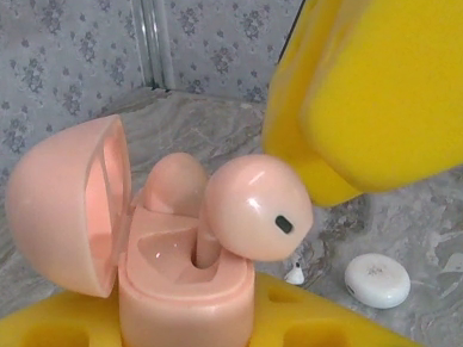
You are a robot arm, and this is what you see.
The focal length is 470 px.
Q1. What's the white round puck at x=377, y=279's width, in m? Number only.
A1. 0.049

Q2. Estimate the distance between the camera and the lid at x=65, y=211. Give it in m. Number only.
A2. 0.061

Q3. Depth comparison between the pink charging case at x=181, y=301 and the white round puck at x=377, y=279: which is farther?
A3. white round puck

